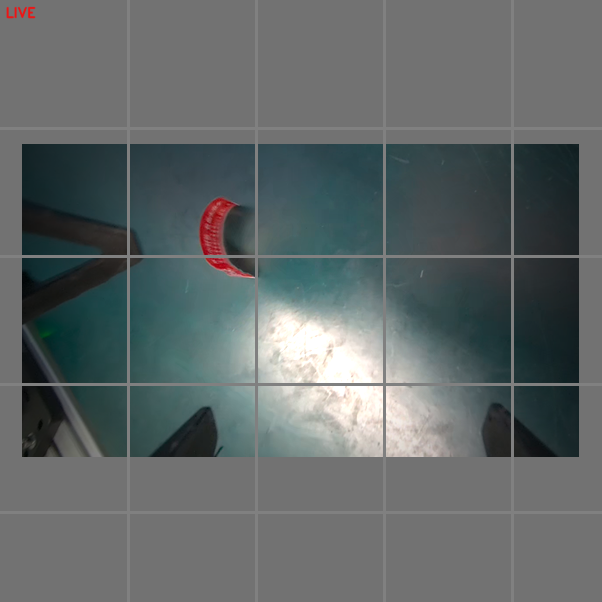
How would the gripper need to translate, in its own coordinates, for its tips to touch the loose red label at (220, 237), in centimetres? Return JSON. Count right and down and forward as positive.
{"right_cm": -9.2, "down_cm": -0.4, "forward_cm": 13.5}
